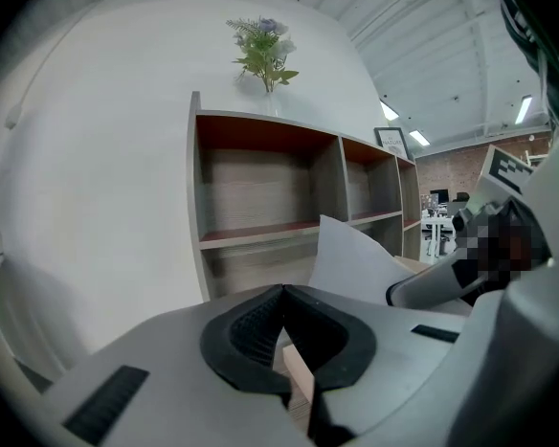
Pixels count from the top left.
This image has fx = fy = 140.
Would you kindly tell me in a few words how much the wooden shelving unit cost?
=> Sorry, the photo can't show that.
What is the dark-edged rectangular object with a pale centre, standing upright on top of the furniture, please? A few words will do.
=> A picture frame
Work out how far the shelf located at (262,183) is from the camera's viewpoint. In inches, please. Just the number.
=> 14.8
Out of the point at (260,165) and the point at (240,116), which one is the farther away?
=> point at (260,165)
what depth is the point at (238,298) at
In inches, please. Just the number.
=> 3.4
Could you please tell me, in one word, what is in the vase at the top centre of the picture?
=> Flowers
